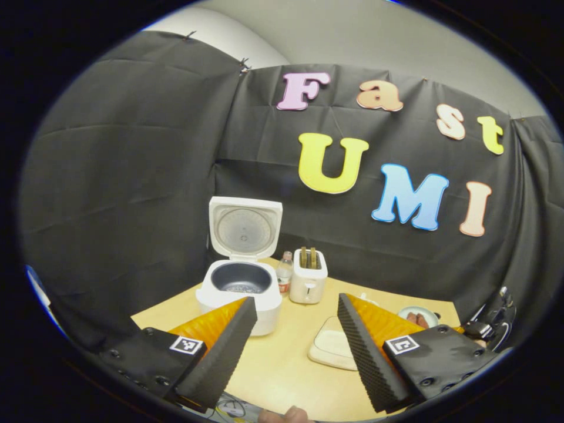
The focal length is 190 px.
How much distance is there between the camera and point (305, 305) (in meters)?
0.707

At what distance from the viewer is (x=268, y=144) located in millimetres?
1087

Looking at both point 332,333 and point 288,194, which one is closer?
point 332,333

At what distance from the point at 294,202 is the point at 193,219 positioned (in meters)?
0.646

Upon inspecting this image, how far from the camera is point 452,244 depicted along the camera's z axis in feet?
2.236

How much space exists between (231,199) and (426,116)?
3.583ft

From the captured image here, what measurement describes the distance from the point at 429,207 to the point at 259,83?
1.441 meters

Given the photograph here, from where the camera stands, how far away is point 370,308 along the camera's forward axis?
0.350 ft

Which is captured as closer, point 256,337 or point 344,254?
point 256,337

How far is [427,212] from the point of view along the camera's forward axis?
74.7cm

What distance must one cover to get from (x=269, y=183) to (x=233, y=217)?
49.2cm

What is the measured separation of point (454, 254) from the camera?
2.208ft

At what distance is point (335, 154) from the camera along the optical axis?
940 mm

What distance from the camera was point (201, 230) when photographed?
1.181 metres

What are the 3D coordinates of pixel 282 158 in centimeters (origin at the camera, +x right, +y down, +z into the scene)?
(0.2, -35.0, 106.2)

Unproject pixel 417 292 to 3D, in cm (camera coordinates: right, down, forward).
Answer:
(78.2, 53.9, 78.9)

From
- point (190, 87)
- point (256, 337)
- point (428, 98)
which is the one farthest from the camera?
point (190, 87)

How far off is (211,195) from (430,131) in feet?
4.625

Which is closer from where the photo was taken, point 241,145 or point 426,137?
point 426,137

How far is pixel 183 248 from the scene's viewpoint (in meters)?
1.058

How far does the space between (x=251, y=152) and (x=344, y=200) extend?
26.15 inches

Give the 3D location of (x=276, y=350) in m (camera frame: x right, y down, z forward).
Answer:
(-0.031, 0.512, 0.452)

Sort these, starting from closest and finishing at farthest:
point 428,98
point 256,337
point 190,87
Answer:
point 256,337 → point 428,98 → point 190,87
